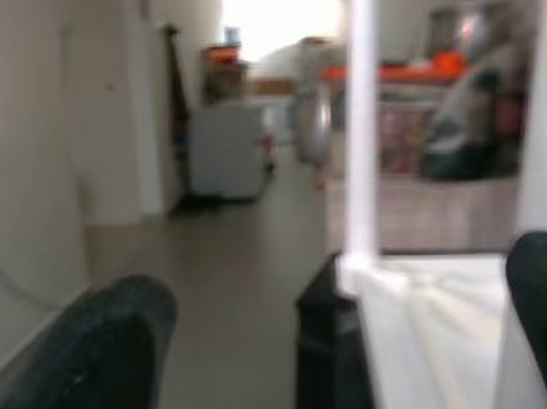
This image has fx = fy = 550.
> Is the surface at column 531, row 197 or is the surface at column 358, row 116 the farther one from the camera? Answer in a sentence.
Out of the surface at column 531, row 197 and the surface at column 358, row 116, the one further from the camera is the surface at column 358, row 116.
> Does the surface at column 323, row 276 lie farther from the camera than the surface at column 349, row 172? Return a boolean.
true
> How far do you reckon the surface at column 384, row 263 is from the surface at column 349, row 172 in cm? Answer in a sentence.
A straight line from the surface at column 384, row 263 to the surface at column 349, row 172 would be 12.5 centimeters long.
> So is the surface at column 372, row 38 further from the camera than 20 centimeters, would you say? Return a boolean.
true
